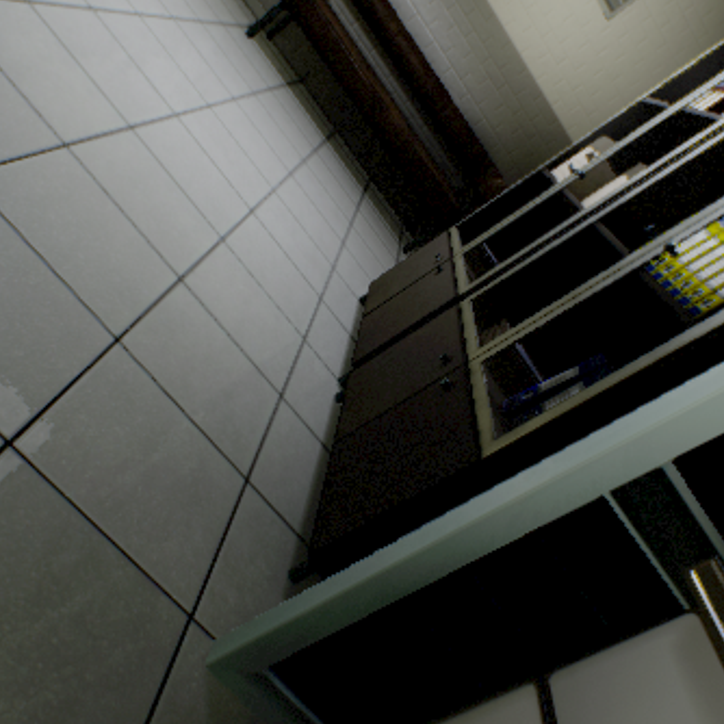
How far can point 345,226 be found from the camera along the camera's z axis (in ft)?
14.6

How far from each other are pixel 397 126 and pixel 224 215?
9.12ft

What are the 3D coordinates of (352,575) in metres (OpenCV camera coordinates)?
(-0.02, 0.40, 1.31)

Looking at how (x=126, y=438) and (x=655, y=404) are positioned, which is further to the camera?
(x=126, y=438)

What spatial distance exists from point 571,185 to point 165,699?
2658 mm

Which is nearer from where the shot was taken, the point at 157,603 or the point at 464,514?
the point at 464,514

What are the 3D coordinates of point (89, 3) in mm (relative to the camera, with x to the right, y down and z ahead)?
(-1099, -1454, 2836)

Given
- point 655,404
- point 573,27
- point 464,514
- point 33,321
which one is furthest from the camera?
point 573,27

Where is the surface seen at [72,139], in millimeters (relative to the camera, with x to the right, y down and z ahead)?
(-869, -669, 2107)

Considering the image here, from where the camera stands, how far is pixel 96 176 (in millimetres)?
2105

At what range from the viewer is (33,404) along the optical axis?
4.57 feet

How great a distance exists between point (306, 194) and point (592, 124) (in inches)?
123

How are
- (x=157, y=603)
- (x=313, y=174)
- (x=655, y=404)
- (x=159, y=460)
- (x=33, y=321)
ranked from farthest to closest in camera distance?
(x=313, y=174)
(x=159, y=460)
(x=33, y=321)
(x=157, y=603)
(x=655, y=404)

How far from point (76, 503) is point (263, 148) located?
2870 mm

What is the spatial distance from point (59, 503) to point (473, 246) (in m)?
2.19

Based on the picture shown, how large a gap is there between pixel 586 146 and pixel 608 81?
286 centimetres

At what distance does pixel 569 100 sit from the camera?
5.85m

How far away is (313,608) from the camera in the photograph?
1309mm

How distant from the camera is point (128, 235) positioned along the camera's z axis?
208 centimetres

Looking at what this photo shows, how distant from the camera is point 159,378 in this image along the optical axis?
1805 millimetres

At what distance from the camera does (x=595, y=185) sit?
122 inches

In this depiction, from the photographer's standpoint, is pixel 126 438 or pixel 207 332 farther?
pixel 207 332

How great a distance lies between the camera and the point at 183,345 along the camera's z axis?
199cm
